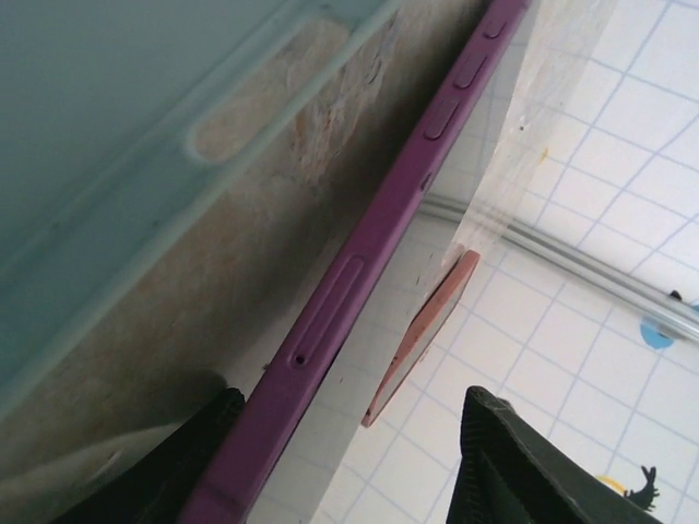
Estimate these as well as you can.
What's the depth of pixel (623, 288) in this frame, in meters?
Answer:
0.636 m, roughly.
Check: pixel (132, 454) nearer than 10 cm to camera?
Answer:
yes
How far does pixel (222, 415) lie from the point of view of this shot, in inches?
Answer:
3.1 in, roughly.
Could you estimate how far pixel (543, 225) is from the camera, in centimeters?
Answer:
Maybe 66.9 cm.
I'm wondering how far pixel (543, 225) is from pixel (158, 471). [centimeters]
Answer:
The distance is about 70.0 cm.
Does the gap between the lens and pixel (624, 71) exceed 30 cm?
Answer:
yes
